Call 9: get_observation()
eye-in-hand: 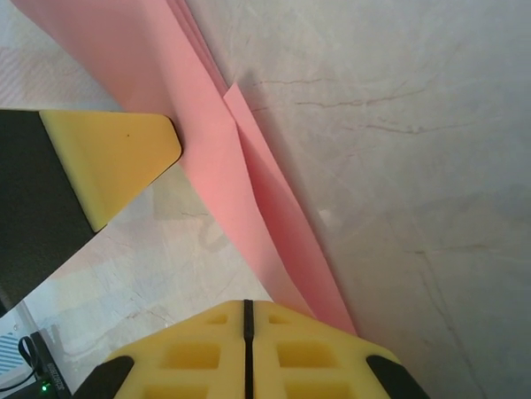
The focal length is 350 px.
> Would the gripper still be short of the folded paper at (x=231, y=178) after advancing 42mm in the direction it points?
No
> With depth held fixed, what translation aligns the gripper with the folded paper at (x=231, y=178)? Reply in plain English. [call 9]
Move 5mm to the left and 30mm up to align with the folded paper at (x=231, y=178).
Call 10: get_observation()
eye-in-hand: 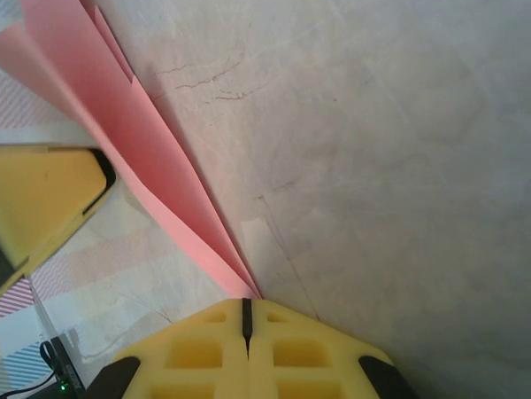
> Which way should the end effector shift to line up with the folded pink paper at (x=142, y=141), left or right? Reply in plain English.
Looks like left.
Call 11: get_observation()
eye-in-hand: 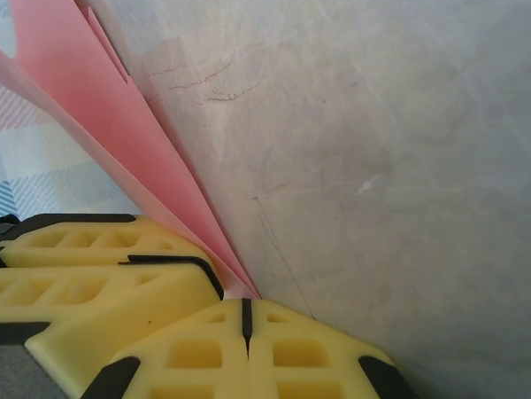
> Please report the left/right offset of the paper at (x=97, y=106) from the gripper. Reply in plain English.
That's 56mm to the left.
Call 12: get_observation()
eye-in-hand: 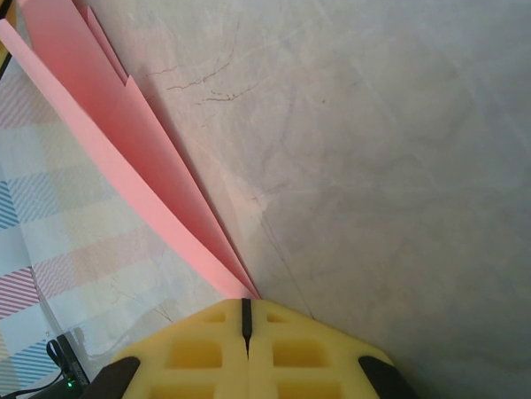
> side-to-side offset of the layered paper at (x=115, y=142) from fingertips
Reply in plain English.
It's 47mm to the left.
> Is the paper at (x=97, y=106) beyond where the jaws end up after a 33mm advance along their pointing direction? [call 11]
Yes
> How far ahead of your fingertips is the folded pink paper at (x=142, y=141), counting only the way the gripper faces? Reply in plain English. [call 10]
The folded pink paper at (x=142, y=141) is 42mm ahead.
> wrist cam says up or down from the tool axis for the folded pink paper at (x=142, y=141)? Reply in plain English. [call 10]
Up, toward the folded pink paper at (x=142, y=141).
